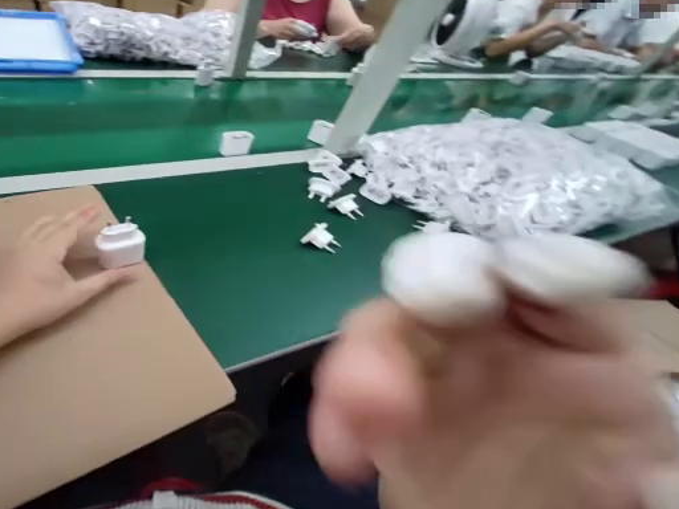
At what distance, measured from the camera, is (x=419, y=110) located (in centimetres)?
172.6

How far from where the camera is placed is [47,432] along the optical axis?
10.88 inches

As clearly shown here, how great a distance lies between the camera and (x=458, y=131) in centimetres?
73.0

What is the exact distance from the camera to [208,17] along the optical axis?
880 millimetres

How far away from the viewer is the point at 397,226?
2.059ft

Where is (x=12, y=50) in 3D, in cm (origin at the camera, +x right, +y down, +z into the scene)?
(-63.9, -53.6, 64.5)

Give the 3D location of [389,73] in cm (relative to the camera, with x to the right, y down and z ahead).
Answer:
(6.9, -34.4, 59.0)

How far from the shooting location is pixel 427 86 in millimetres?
1573

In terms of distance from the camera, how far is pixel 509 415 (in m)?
0.13

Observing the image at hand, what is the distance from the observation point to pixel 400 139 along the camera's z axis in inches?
27.07

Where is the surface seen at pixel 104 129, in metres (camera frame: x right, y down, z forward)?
(-0.399, -0.285, 0.620)

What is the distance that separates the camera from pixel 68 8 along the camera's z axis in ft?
2.64
